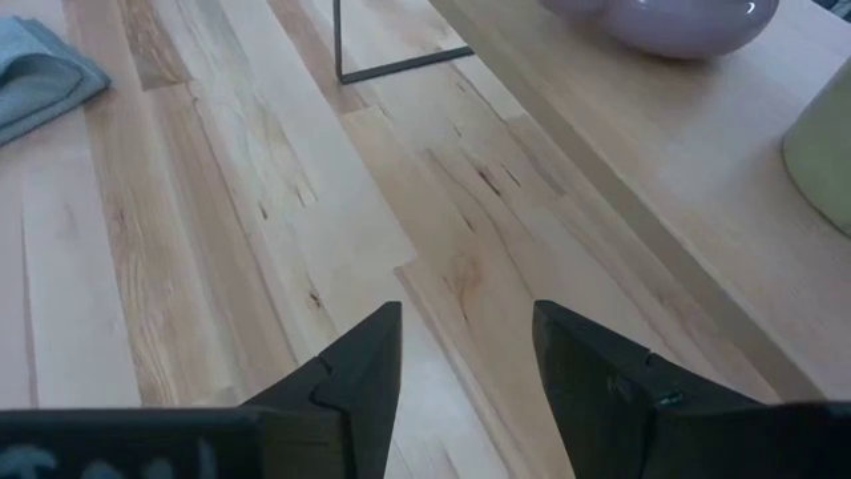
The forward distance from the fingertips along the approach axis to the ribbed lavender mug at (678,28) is 9.0cm.
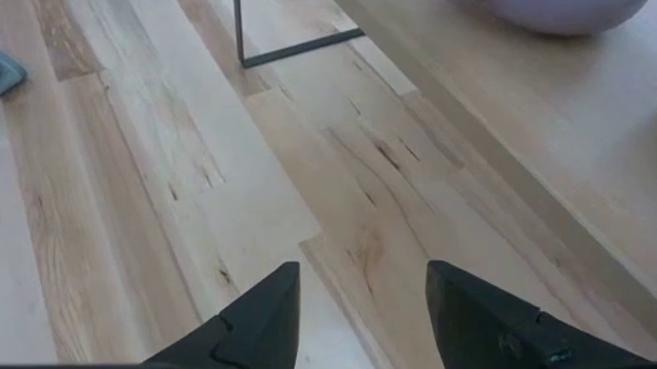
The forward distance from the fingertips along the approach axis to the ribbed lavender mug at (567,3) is 9.1cm.
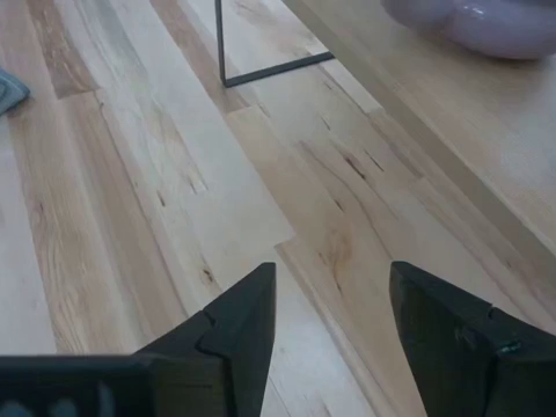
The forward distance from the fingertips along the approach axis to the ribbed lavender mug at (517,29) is 9.1cm.
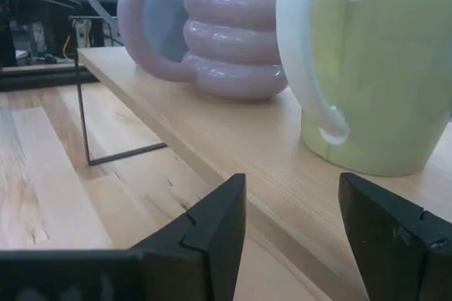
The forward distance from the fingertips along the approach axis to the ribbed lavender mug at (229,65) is 12.9cm.
